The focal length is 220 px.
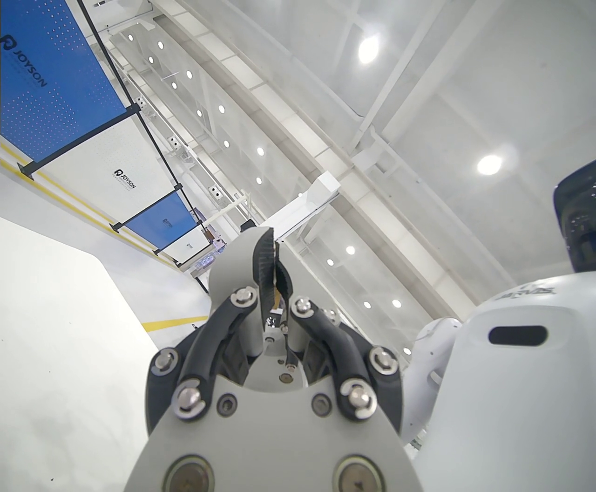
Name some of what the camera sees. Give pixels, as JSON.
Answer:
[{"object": "key", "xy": [279, 298]}]

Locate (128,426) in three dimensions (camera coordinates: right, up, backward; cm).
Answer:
(-24.4, -28.3, -33.0)

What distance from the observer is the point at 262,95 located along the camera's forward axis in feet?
19.439

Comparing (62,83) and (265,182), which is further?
(265,182)

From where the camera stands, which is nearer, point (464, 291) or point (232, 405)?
point (232, 405)

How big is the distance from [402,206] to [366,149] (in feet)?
5.375

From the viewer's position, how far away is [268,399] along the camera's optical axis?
7.1 cm

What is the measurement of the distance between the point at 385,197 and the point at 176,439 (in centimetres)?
627.1

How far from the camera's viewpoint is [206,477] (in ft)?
0.178

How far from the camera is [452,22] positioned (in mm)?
2740

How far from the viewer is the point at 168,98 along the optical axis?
7.102 meters

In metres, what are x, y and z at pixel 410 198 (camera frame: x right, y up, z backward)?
(3.055, 1.186, -5.181)

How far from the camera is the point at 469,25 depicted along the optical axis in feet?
8.686

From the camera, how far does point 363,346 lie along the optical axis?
0.293ft

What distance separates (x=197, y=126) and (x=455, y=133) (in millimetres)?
7196

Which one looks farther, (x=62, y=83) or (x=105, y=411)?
(x=62, y=83)

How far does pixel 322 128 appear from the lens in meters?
6.054

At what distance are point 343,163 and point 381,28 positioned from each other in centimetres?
266.8
